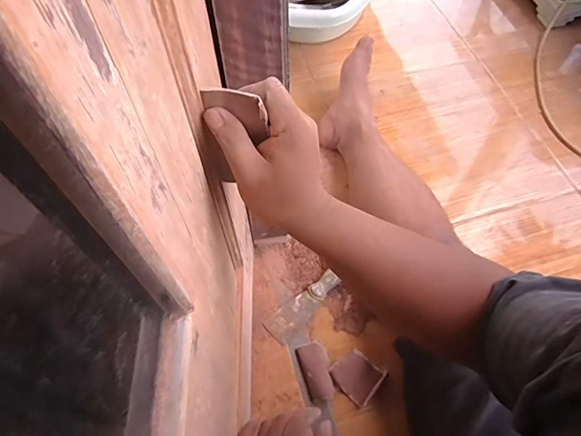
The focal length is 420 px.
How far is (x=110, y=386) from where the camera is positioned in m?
0.18

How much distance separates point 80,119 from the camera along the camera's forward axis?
0.14 meters

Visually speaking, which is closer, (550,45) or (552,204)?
(552,204)

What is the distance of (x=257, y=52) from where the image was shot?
15.99 inches

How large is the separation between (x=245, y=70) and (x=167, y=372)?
0.967 ft

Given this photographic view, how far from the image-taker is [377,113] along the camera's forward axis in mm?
926

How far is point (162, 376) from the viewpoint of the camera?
0.812 feet

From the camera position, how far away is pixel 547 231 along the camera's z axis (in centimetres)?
76.9

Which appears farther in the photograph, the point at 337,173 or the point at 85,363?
the point at 337,173

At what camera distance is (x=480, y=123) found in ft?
2.96

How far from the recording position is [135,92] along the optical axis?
19.4 cm

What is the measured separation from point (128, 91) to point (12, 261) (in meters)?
0.10

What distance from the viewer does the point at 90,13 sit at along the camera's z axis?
0.15 metres

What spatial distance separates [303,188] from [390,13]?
0.95 meters

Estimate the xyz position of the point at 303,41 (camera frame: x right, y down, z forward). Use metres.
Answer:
(0.033, -0.456, 1.085)

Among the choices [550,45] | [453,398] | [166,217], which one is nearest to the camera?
[166,217]

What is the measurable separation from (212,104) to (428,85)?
77.1cm

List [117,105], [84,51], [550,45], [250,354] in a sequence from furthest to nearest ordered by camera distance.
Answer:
[550,45], [250,354], [117,105], [84,51]

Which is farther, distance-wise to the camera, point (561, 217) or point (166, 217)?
point (561, 217)

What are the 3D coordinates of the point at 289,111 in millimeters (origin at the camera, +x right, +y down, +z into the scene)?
(0, -82, 321)

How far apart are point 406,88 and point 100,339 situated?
3.006 ft

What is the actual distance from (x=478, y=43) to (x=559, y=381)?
0.99 meters

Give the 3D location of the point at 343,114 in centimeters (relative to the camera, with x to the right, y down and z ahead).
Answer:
(10.4, -20.0, 81.4)
